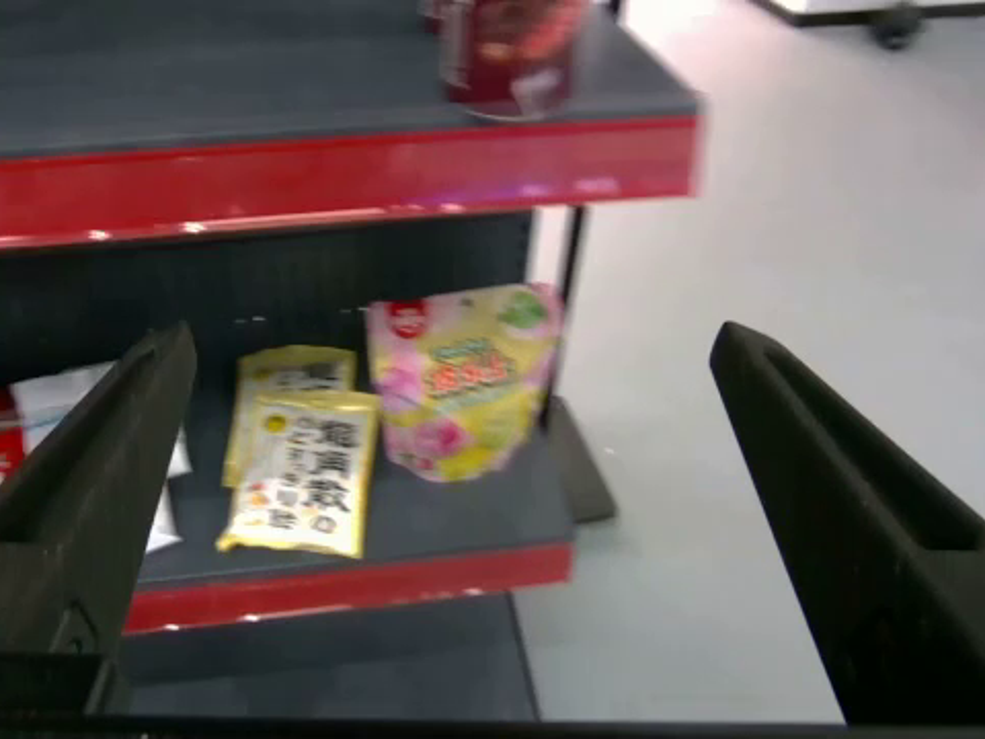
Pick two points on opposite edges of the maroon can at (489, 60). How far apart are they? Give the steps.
True size ≈ 6.2 cm
Edges: (442, 60), (573, 60)
Apparent size = 573 − 442 = 131 px
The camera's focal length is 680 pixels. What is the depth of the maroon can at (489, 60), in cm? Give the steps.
Depth = focal length × true size ÷ apparent size = 680 × 6.2 ÷ 131 = 32.2 cm
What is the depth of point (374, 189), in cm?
33.0
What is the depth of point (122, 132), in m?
0.325
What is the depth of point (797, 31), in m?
2.652
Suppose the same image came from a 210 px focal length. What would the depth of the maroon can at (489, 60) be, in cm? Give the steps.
Depth = focal length × true size ÷ apparent size = 210 × 6.2 ÷ 131 = 9.9 cm
